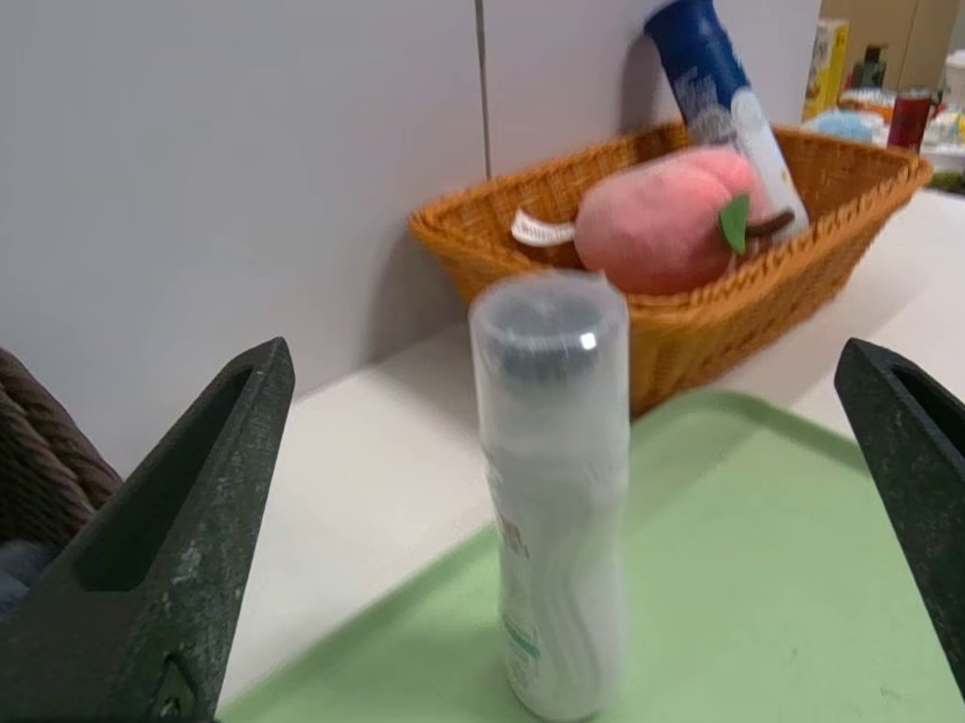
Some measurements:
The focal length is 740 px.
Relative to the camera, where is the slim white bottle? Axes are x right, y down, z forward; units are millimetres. (12, -15, 176)
